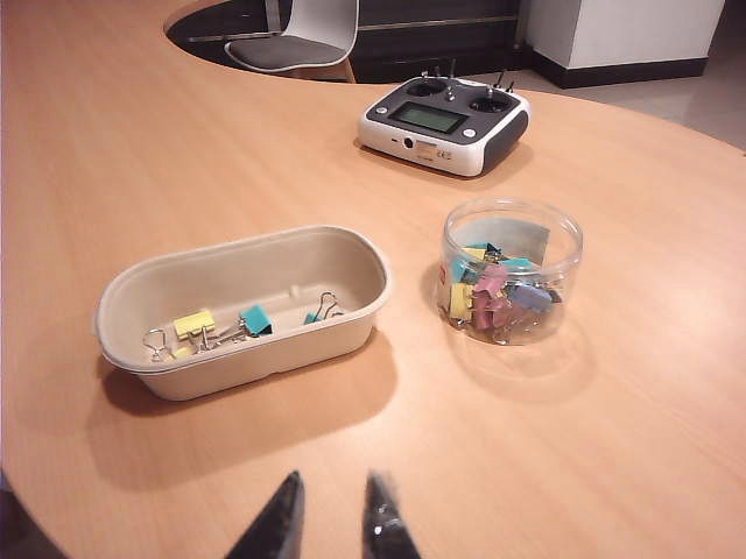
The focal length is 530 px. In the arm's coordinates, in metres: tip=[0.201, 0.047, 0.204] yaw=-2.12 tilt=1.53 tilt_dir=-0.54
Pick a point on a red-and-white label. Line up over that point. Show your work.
Red-and-white label: at (443, 276)
Spot straight below the gripper: below the picture
Error right in the picture: about 0.042 m
Error up in the picture: about 0.266 m
Picture right, in the arm's axes = (cos(yaw), sin(yaw)) = (cos(-2.12), sin(-2.12)) = (-0.522, -0.853)
Picture up, in the arm's axes = (-sin(yaw), cos(yaw)) = (0.853, -0.522)
Move = error right * picture right + error up * picture up = 0.042 * (-0.522, -0.853) + 0.266 * (0.853, -0.522) = (0.205, -0.175) m
New position = tip + move = (0.201, 0.047) + (0.205, -0.175) = (0.406, -0.128) m
Length of the move = sqrt(0.205^2 + (-0.175)^2) = 0.270 m
Lined up to begin with (within 0.02 m)? 0.270 >= 0.02, so no
